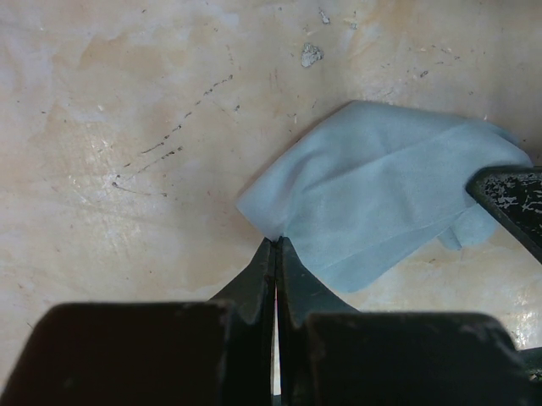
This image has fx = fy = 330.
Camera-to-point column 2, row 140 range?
Approx. 5.2 in.
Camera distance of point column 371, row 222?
Approx. 5.9 in.
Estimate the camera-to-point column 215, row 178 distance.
Approx. 5.6 in.
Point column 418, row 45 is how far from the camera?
Approx. 5.2 in.
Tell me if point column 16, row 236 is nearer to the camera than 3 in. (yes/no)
No.
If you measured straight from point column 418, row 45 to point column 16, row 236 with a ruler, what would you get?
Approx. 7.5 in.
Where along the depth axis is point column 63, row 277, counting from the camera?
Approx. 5.9 in.
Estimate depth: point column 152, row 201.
Approx. 5.7 in.
